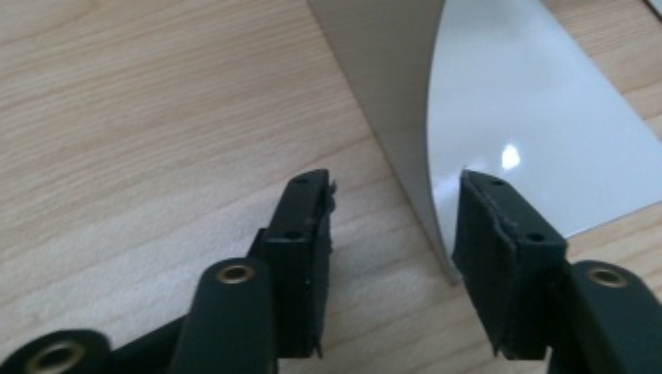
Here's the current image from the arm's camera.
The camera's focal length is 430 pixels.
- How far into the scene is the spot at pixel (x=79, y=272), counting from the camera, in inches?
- Approximately 4.4 inches.
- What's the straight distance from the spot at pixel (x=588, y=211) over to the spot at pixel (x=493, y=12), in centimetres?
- Roughly 8.5 centimetres.
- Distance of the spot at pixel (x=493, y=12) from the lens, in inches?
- Roughly 6.3 inches from the viewpoint.
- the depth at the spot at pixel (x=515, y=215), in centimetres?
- The spot at pixel (x=515, y=215) sits about 7.1 centimetres away.
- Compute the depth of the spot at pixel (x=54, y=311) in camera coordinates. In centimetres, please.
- Around 10.8 centimetres.
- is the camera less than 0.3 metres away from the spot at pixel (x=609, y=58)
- Yes
